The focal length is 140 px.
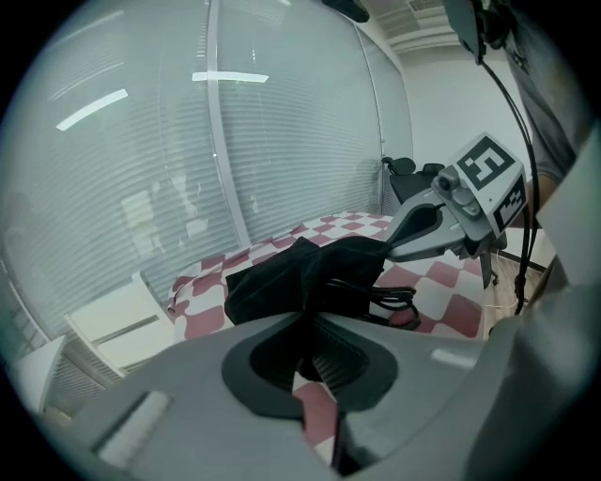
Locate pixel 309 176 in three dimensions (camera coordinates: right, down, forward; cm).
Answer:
(2.9, -28.7, 58.5)

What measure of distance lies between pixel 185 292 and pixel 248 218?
0.305 meters

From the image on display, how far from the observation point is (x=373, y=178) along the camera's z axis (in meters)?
0.902

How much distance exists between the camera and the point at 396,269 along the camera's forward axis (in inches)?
10.66

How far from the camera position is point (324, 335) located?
8.1cm

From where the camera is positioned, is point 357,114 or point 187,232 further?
point 357,114

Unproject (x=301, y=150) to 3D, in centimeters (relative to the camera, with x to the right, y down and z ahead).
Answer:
(-0.3, -37.8, 52.8)

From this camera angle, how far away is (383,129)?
0.837m

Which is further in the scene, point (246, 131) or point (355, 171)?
point (355, 171)

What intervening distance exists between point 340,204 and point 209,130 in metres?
0.669

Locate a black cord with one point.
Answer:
[395, 299]

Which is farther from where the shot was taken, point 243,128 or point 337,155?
point 337,155

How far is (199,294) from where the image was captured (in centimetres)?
28.0

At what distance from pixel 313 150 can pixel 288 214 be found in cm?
30.7

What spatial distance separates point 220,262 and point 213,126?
1.334 feet

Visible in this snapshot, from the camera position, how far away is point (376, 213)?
105.2 cm

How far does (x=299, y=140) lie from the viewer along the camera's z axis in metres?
0.506

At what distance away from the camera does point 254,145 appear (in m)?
0.417
